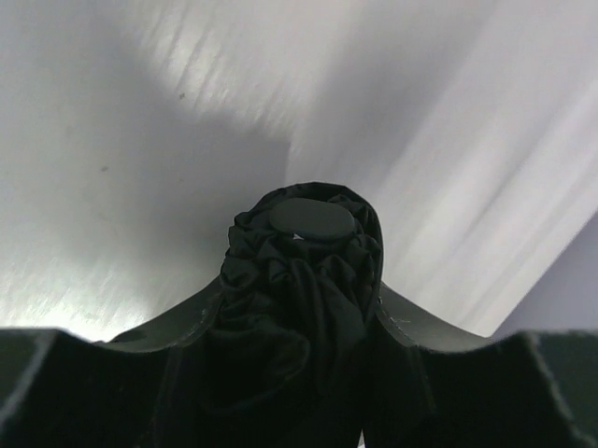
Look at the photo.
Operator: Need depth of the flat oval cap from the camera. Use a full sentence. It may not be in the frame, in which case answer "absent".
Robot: The photo places the flat oval cap at a depth of 102 millimetres.
